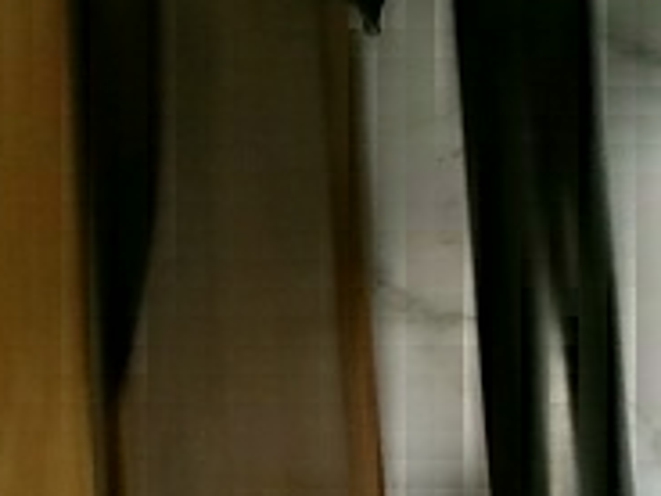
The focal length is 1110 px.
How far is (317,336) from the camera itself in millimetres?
212

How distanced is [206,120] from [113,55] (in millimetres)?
31

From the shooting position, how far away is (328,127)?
0.748ft

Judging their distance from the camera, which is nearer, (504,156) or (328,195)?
(504,156)

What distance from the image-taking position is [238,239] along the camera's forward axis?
0.586 feet

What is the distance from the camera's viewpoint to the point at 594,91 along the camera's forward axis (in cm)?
16.0

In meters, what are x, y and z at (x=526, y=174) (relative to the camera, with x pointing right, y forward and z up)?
(0.028, 0.157, 0.011)

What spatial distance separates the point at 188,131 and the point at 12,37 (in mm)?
36

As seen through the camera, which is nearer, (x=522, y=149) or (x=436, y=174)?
(x=522, y=149)

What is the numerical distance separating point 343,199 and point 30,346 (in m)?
0.114

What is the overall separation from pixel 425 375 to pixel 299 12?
83mm

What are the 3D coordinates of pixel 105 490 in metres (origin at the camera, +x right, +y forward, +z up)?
(-0.026, 0.131, -0.028)

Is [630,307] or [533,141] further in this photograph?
[630,307]

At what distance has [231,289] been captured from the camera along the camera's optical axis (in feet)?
0.569

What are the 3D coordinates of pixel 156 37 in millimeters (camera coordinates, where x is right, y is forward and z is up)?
(-23, 153, 28)

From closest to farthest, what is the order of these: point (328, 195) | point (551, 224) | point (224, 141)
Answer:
point (551, 224) < point (224, 141) < point (328, 195)

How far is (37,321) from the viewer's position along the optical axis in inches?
5.10

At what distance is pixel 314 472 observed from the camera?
0.203 meters

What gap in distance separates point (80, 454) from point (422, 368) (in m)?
0.125

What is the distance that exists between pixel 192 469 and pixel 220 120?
55 mm

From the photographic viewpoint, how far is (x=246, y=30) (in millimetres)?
188

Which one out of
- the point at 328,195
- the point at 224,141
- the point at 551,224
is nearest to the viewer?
the point at 551,224

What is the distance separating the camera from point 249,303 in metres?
0.181
